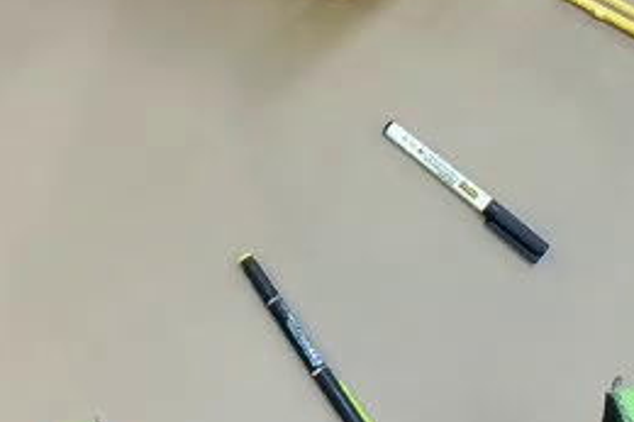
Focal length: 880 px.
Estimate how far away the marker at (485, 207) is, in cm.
59.1
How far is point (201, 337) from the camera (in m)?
0.53
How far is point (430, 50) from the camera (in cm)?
63.8
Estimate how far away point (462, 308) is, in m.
0.55
